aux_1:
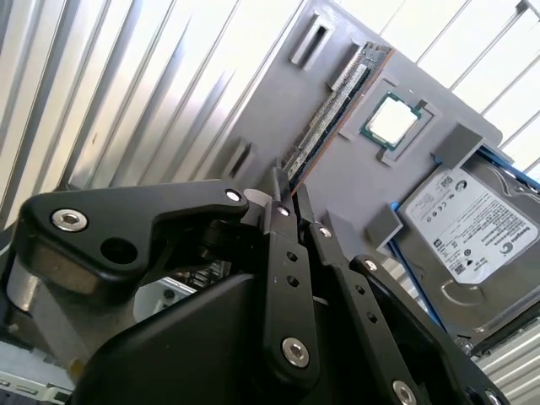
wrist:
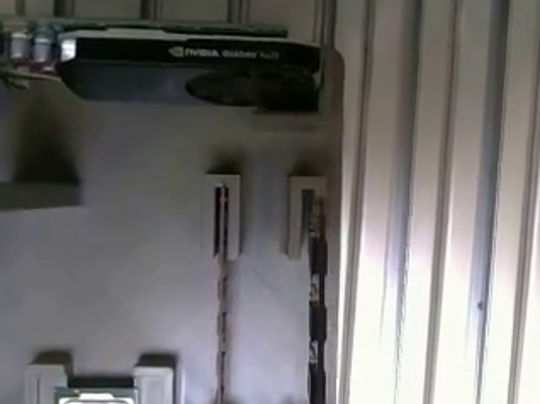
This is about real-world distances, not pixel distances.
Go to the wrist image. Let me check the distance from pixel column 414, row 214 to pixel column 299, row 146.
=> 61 millimeters
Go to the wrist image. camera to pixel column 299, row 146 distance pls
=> 297 millimeters
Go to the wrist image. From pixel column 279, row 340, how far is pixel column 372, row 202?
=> 75 millimeters
